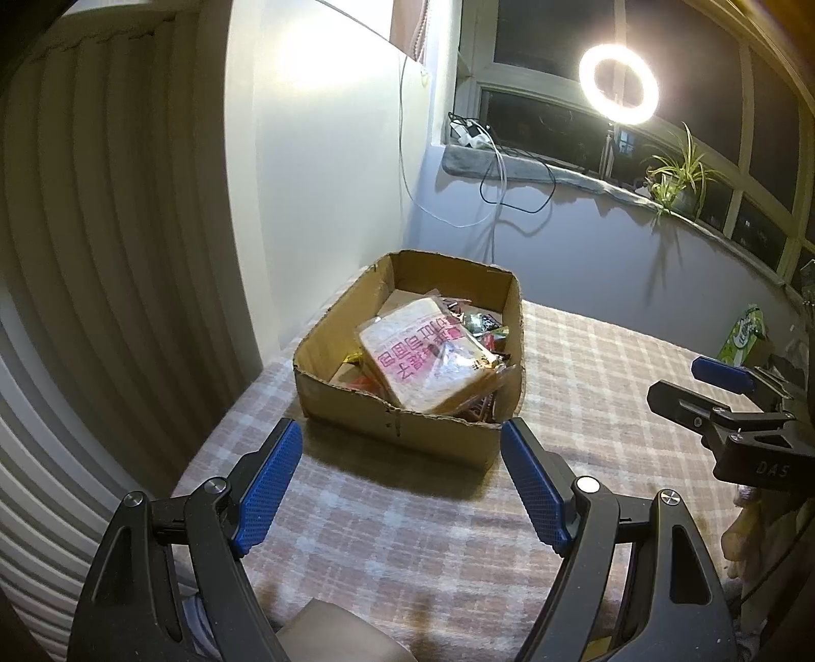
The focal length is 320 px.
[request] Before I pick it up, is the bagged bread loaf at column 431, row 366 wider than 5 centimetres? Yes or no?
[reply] yes
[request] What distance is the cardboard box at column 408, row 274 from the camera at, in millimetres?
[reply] 428 millimetres
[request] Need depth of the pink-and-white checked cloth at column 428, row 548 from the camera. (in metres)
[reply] 0.176 metres
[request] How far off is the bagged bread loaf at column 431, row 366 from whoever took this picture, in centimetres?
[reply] 24.3 centimetres
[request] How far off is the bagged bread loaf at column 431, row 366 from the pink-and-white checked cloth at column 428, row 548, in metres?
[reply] 0.136 metres
